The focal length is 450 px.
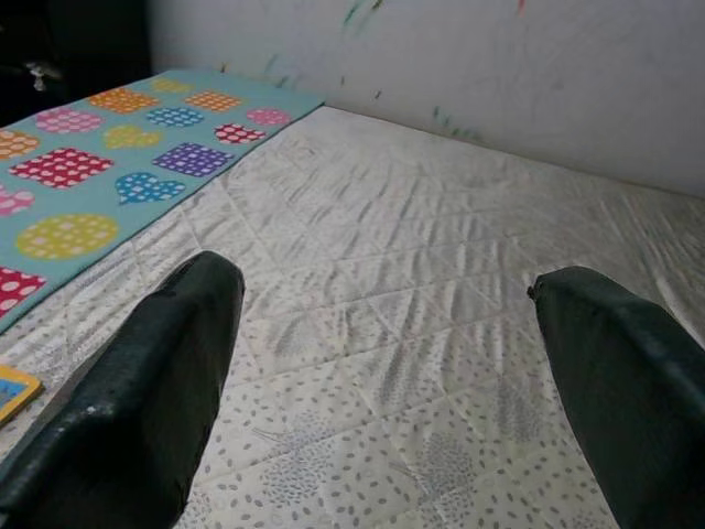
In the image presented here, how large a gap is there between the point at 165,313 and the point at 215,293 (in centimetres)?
1.2

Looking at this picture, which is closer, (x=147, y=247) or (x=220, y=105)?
(x=147, y=247)

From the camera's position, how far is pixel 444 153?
123.9 cm

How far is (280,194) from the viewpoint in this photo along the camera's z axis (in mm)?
909

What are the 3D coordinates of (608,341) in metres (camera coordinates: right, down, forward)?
(0.043, 0.013, 0.074)

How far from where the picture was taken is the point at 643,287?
855mm

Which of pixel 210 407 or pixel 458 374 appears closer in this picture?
pixel 210 407

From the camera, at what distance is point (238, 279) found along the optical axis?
0.310 ft

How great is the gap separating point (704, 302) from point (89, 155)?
1.240 metres

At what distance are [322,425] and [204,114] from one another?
95.3 centimetres

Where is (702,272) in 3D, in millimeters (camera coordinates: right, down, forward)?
(736, 22, 935)

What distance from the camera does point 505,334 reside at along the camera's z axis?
2.208 ft

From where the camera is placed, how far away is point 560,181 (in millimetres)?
1214

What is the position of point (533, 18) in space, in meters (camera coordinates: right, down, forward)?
(0.483, -0.644, 1.176)

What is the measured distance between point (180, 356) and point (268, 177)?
92.7cm

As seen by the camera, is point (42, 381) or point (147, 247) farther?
point (147, 247)

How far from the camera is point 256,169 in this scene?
982mm

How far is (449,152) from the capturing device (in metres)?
1.255

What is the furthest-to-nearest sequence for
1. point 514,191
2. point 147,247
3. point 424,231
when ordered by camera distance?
point 514,191 > point 424,231 > point 147,247

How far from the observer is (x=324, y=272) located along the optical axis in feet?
2.369

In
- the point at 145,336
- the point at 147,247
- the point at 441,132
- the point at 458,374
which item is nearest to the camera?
the point at 145,336

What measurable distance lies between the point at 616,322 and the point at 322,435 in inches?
18.10

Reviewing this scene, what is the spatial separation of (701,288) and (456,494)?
749 mm
